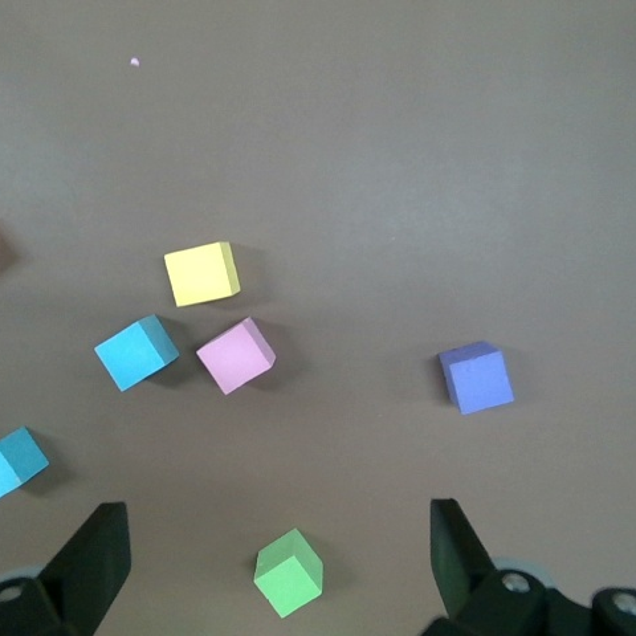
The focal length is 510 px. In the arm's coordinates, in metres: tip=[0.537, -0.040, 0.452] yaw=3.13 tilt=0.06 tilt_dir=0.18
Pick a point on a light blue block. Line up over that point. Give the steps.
Light blue block: pixel (142, 350)
Where the gripper would land: (325, 321)
Offset right in the image ≈ -0.202 m
Offset up in the image ≈ -0.023 m
Image right, in the arm's axes = (cos(yaw), sin(yaw)) = (cos(3.13), sin(3.13)) = (-1.000, 0.012)
Image up, in the arm's axes = (-sin(yaw), cos(yaw)) = (-0.012, -1.000)
Move = offset right * image right + offset up * image up = -0.202 * (-1.000, 0.012) + (-0.023) * (-0.012, -1.000) = (0.202, 0.021) m
New position = tip + move = (0.537, -0.040) + (0.202, 0.021) = (0.739, -0.019) m
Distance to move = sqrt(0.202^2 + 0.021^2) = 0.203 m
Lined up already (within 0.02 m)? 0.203 >= 0.02, so no
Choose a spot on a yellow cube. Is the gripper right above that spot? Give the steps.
Yellow cube: pixel (203, 274)
Where the gripper would land: (325, 321)
Offset right in the image ≈ -0.129 m
Offset up in the image ≈ 0.059 m
Image right, in the arm's axes = (cos(yaw), sin(yaw)) = (cos(3.13), sin(3.13)) = (-1.000, 0.012)
Image up, in the arm's axes = (-sin(yaw), cos(yaw)) = (-0.012, -1.000)
Move = offset right * image right + offset up * image up = -0.129 * (-1.000, 0.012) + 0.059 * (-0.012, -1.000) = (0.128, -0.061) m
New position = tip + move = (0.537, -0.040) + (0.128, -0.061) = (0.665, -0.101) m
Distance to move = sqrt(0.128^2 + (-0.061)^2) = 0.142 m
Lined up (within 0.02 m)? 0.142 >= 0.02, so no
